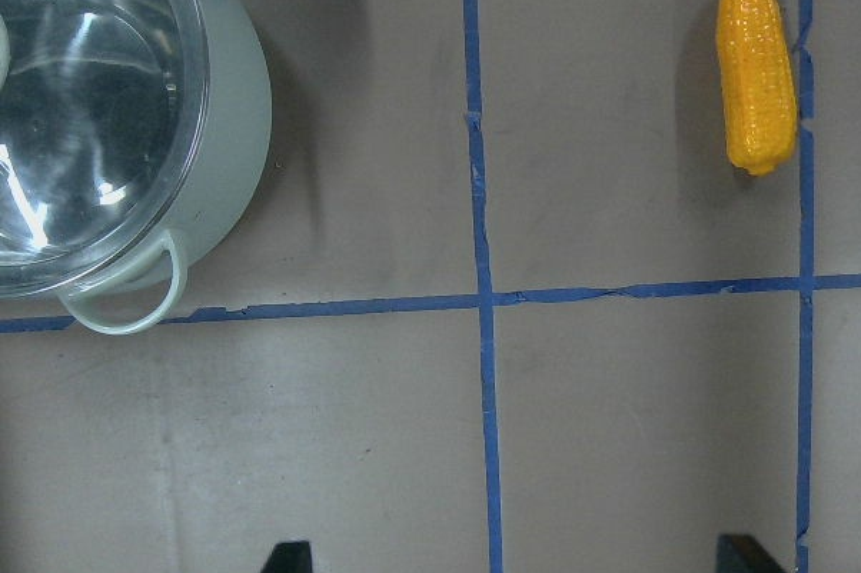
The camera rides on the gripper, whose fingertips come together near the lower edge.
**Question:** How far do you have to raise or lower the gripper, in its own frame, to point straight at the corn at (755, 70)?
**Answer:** up by 0.191m

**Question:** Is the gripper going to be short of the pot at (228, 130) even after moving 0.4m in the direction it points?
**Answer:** nope

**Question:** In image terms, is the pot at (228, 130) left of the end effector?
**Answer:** yep

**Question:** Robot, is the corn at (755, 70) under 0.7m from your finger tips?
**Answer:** yep

